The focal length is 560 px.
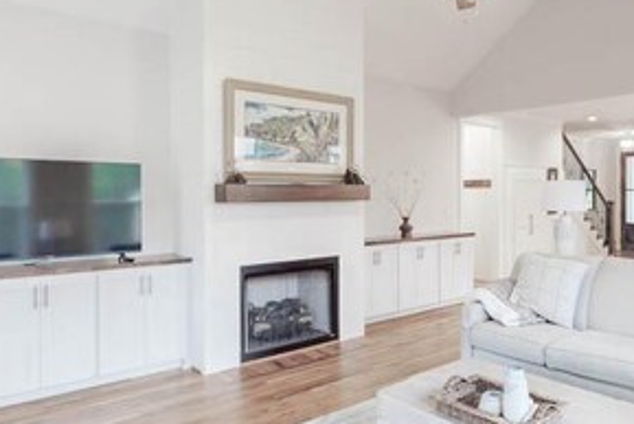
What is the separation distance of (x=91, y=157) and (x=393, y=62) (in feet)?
10.7

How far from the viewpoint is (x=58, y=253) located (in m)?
4.48

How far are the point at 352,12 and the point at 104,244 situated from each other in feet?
9.48

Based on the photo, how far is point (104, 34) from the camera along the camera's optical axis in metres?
4.98

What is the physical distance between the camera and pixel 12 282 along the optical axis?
4.17m

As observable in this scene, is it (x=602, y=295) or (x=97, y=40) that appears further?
(x=97, y=40)

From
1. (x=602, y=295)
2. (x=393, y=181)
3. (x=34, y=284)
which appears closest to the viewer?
(x=602, y=295)

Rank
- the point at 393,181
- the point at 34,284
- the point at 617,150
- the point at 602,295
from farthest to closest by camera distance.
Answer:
1. the point at 617,150
2. the point at 393,181
3. the point at 34,284
4. the point at 602,295

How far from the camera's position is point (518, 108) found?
21.1ft

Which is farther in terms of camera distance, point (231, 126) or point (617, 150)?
point (617, 150)

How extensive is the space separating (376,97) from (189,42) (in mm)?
2491

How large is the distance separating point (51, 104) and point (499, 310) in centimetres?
373

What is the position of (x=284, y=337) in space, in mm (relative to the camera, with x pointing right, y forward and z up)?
(-212, 5117, -1087)

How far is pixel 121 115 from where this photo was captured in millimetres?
5068

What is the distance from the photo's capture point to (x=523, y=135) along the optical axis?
7760 mm

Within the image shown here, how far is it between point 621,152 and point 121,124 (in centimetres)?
946

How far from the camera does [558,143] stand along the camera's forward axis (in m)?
8.15

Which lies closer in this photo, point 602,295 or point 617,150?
point 602,295

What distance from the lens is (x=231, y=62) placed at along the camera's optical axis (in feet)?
15.3

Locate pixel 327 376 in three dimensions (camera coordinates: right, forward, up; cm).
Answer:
(14, 433, -123)

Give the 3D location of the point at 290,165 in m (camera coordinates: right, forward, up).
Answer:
(-0.16, 4.96, 0.41)

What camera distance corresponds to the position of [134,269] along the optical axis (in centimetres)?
459

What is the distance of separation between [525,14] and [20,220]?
538 cm
